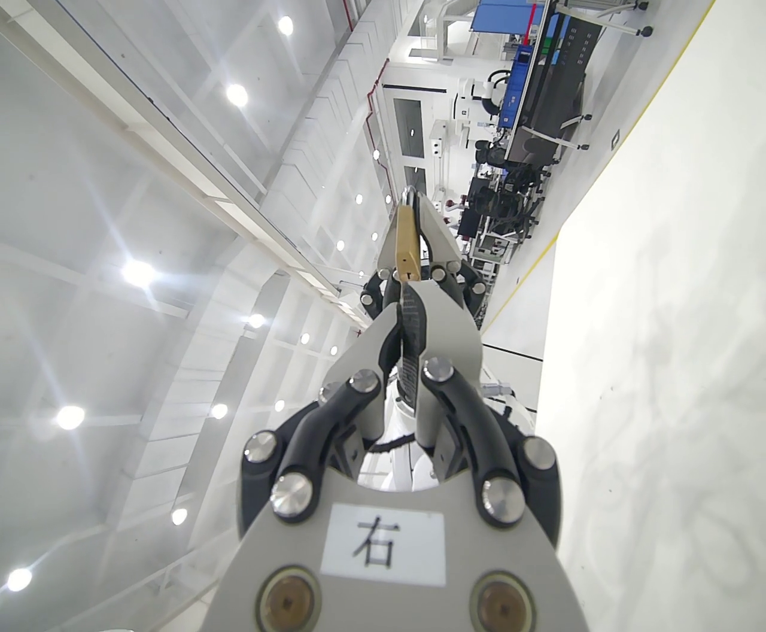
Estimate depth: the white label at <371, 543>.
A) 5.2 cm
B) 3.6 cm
A
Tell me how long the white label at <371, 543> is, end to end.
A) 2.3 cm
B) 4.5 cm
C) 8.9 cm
A
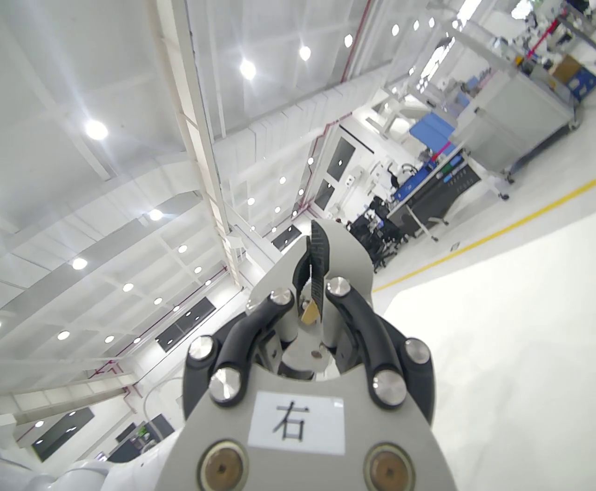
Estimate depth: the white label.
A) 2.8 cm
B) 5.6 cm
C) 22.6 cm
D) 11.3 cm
B
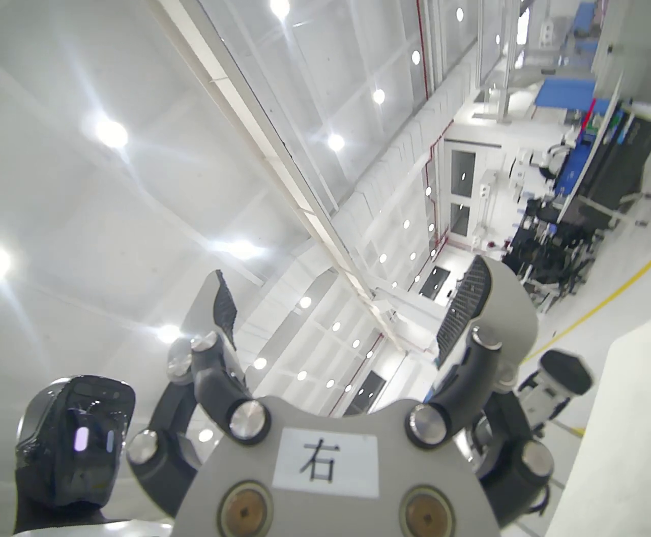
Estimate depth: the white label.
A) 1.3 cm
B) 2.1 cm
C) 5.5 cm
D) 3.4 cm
C
